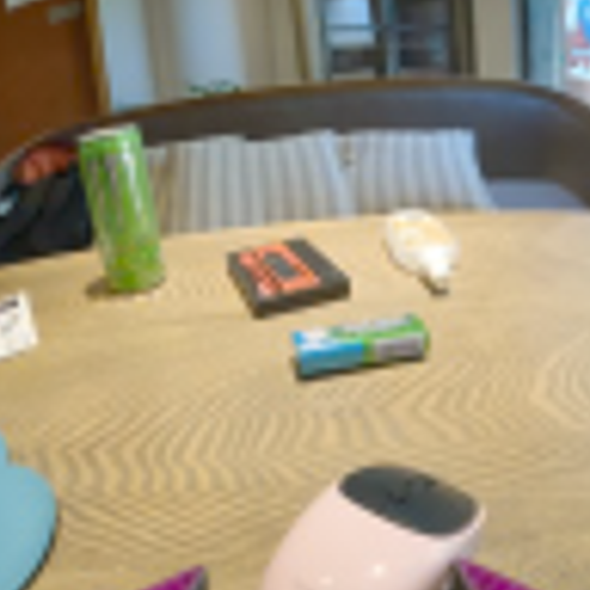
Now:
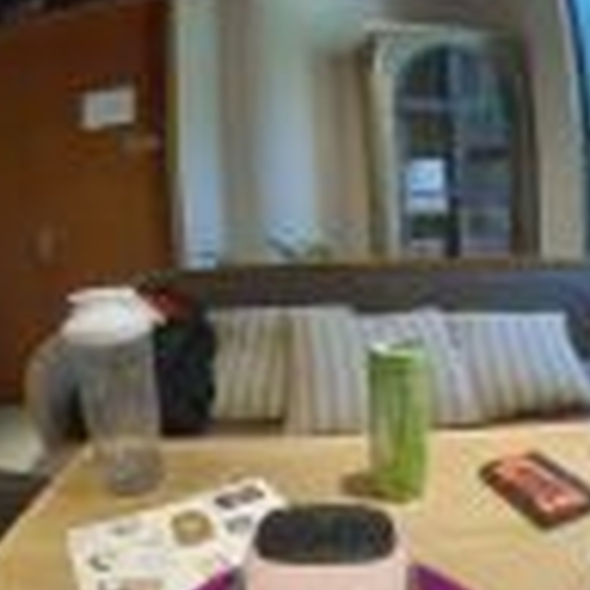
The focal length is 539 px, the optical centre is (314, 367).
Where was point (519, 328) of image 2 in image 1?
[416, 147]
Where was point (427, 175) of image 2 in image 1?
[350, 9]
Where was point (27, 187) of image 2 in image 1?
out of view
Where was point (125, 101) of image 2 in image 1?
out of view
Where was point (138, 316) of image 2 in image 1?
out of view
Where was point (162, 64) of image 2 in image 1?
out of view
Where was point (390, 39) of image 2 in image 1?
out of view
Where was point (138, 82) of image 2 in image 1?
out of view
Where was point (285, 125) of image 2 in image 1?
out of view
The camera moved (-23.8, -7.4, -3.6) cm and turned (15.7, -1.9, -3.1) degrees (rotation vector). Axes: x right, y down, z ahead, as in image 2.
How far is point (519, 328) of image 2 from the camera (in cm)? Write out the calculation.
Match in image 1: (416, 147)
Lens distortion: too large to triangulate
Depth by eye ≈ 138.5 cm
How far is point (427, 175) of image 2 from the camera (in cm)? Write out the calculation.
Match in image 1: (350, 9)
Lens distortion: too large to triangulate
Depth by eye ≈ 249.6 cm
